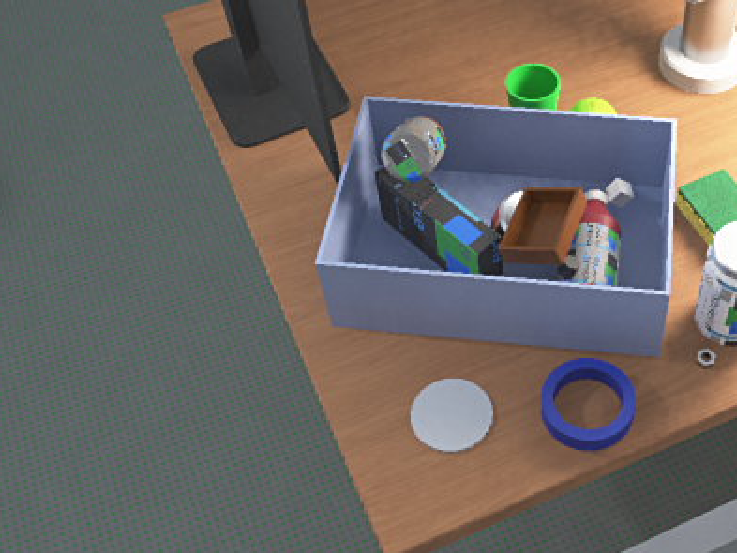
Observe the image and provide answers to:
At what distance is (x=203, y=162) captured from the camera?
2.69m

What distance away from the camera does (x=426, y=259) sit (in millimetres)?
1287

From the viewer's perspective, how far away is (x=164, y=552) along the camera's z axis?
2070 mm

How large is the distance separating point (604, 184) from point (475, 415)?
371mm

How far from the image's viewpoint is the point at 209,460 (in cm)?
217.6

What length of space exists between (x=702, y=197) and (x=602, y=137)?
0.14 meters

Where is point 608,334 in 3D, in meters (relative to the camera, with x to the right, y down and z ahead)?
(0.265, 0.065, 1.150)

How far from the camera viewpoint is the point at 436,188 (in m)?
1.24

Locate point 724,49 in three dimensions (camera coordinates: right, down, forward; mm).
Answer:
(479, -307, 1377)

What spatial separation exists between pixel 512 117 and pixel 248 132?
14.83 inches

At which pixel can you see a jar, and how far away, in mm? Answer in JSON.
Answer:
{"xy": [413, 149], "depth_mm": 1175}

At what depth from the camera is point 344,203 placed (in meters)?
1.23

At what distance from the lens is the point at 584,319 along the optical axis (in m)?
1.14

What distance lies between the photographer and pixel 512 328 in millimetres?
1178

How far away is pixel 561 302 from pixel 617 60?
1.644ft

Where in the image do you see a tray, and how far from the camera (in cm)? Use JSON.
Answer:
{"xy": [542, 225], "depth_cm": 118.0}
